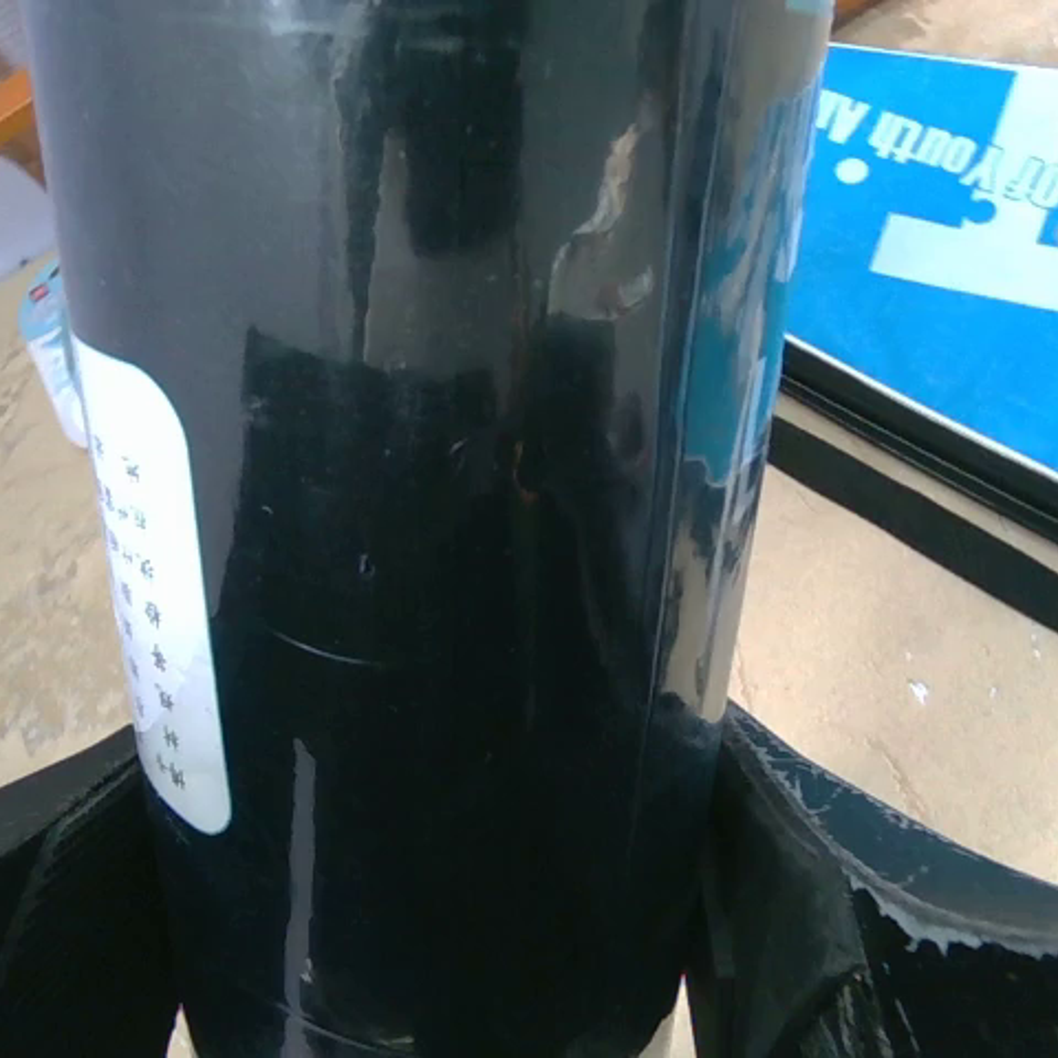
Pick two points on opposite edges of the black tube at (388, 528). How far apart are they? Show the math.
Physical span ≈ 5.7 cm
Edge pixels: (104, 528), (752, 528)
Span in the image = 752 - 104 = 648 px
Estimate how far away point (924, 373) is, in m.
0.356
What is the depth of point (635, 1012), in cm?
10.3
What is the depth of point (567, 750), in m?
0.080
